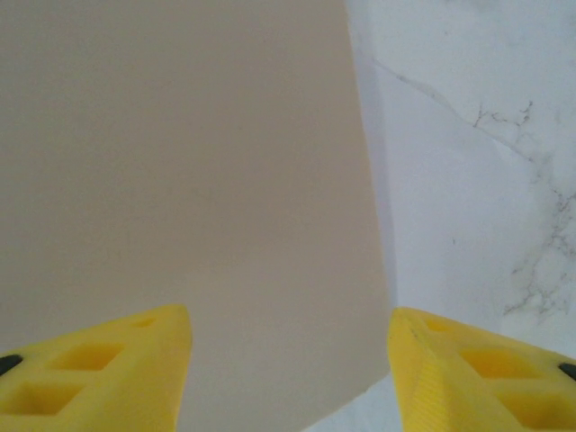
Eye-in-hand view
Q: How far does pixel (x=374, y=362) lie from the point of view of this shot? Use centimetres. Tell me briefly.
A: The camera is separated from pixel (x=374, y=362) by 17.3 cm.
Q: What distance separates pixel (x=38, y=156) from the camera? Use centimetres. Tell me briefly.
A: The distance from the camera to pixel (x=38, y=156) is 9.9 cm.
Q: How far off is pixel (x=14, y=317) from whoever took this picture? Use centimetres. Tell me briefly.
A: The z-distance from the camera to pixel (x=14, y=317) is 9.9 cm.
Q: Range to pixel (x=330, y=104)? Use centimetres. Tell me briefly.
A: The distance from the camera to pixel (x=330, y=104) is 14.9 cm.
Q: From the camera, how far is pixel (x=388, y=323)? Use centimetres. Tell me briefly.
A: Pixel (x=388, y=323) sits 17.6 cm from the camera.
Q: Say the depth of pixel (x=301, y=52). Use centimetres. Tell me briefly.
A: The depth of pixel (x=301, y=52) is 14.0 cm.
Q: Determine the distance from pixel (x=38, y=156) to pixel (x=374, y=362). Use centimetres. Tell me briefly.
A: A string stretched from pixel (x=38, y=156) to pixel (x=374, y=362) would measure 16.3 cm.
